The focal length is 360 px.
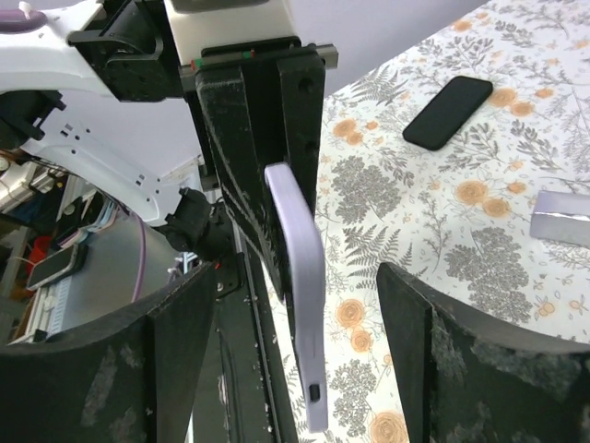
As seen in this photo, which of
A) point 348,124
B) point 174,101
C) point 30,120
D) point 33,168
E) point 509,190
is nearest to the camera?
point 30,120

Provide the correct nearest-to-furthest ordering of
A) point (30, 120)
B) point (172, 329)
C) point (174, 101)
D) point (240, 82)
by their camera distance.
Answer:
1. point (172, 329)
2. point (240, 82)
3. point (30, 120)
4. point (174, 101)

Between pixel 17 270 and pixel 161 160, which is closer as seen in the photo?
pixel 161 160

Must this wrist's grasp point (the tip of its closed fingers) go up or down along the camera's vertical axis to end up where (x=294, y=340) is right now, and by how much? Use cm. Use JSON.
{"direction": "down", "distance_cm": 3.1}

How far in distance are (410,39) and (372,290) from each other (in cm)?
57.6

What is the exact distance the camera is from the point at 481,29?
2.177 feet

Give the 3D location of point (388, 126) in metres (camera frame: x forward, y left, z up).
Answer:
(0.640, -0.160, 0.175)

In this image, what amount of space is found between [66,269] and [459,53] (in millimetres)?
955

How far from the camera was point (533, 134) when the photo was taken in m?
0.504

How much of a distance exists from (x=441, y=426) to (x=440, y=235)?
436mm

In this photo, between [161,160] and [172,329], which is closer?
[172,329]

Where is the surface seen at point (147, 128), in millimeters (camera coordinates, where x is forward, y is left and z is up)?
(795, 336, 214)

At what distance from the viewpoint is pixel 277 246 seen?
0.197 meters

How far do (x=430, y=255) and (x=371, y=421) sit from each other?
21.9cm

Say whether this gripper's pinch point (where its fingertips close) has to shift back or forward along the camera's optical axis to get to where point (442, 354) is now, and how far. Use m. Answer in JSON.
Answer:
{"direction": "back", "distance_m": 0.065}

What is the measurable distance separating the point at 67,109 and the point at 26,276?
2.465 meters

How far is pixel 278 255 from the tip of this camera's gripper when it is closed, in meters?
0.049

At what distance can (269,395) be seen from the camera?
0.484 m

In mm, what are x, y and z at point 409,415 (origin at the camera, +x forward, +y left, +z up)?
(109, -34, -58)

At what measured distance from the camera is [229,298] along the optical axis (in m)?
0.599

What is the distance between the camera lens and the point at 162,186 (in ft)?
1.732

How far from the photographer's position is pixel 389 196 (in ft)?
1.843

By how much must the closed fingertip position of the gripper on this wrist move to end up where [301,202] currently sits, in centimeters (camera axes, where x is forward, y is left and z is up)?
(0.0, -0.3, 2.9)

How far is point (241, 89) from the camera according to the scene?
16.5 cm

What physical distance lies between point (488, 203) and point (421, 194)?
0.299ft

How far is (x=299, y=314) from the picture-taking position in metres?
0.143

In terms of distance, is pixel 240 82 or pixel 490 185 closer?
pixel 240 82
